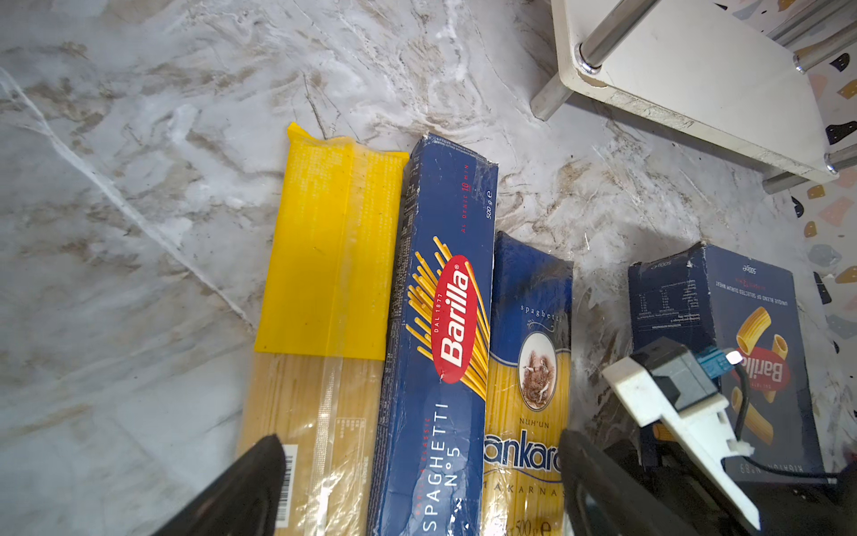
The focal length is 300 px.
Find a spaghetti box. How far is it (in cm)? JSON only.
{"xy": [426, 471], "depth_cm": 18.2}
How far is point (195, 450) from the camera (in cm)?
17.5
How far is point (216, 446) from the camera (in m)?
0.18
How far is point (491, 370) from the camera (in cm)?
22.2
